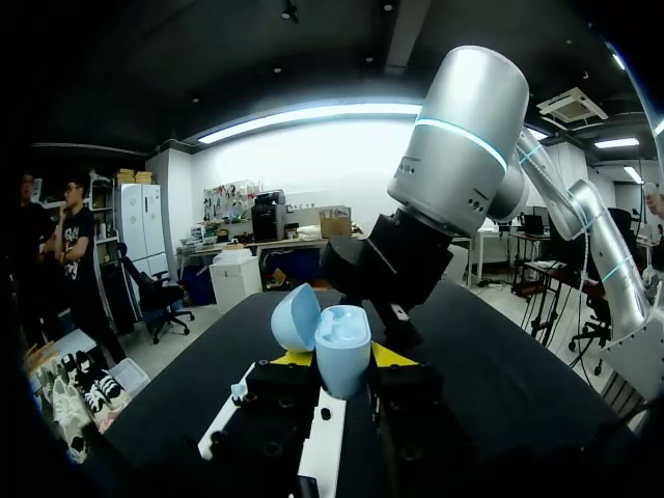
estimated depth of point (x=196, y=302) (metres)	2.514
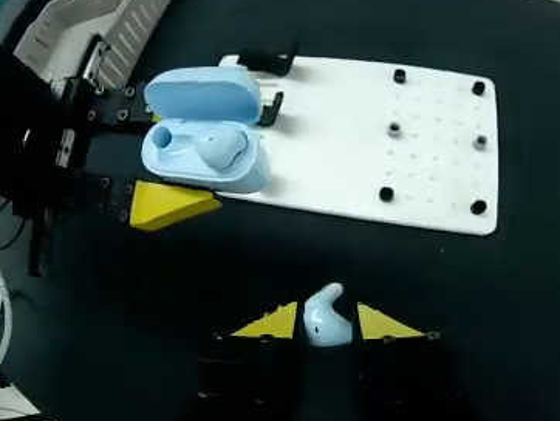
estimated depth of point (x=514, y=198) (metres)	0.237
